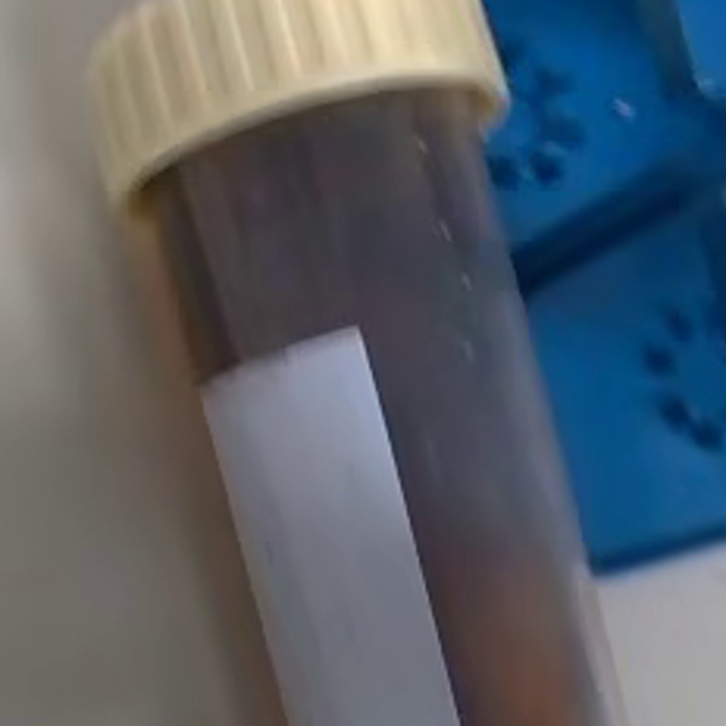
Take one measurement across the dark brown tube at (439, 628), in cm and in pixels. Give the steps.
Physical size ≈ 2.9 cm
Edges: (274, 663), (592, 596)
Size in pixels = √((592 − 274)² + (663 − 596)²) = 325 px
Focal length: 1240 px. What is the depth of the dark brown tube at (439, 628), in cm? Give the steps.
Depth = focal length × physical size ÷ size in pixels = 1240 × 2.9 ÷ 325 = 11.1 cm
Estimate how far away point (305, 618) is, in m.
0.11
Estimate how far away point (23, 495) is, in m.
0.11
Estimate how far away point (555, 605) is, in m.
0.11
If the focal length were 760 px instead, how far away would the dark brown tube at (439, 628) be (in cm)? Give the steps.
Depth = focal length × physical size ÷ size in pixels = 760 × 2.9 ÷ 325 = 6.8 cm
